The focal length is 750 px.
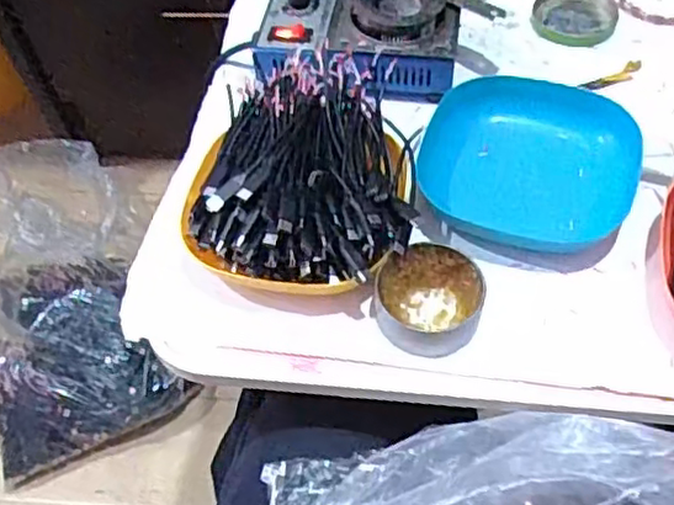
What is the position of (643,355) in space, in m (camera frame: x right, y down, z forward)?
(0.177, 0.059, 0.431)

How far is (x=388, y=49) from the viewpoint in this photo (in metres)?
0.54

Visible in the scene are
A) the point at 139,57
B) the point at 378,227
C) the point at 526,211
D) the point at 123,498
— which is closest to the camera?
the point at 378,227

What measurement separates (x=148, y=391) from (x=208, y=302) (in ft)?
1.64

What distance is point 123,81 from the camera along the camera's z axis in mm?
1101

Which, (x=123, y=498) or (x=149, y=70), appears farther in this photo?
(x=149, y=70)

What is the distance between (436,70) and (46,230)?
512 millimetres

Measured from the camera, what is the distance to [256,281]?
0.45 meters

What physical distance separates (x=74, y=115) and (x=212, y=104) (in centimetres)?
67.5

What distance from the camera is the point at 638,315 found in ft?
1.47

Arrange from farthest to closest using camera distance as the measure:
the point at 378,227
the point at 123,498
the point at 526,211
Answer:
the point at 123,498
the point at 526,211
the point at 378,227

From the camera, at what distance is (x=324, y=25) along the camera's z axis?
55.8 cm

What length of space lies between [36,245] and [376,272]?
1.747 feet

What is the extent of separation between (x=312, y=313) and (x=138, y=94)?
758mm

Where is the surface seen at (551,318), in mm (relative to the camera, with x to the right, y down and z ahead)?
(128, 39, 448)

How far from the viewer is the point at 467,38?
61.0 cm

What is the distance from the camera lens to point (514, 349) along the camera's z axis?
0.44 meters

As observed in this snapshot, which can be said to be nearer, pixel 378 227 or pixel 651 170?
pixel 378 227

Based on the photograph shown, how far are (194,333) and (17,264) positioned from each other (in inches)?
26.01

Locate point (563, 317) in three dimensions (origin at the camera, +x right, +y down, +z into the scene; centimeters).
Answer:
(13.6, 3.9, 44.8)

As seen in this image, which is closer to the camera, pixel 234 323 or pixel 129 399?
pixel 234 323

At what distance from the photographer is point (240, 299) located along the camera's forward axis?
0.47m

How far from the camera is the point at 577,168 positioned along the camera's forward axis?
501 mm
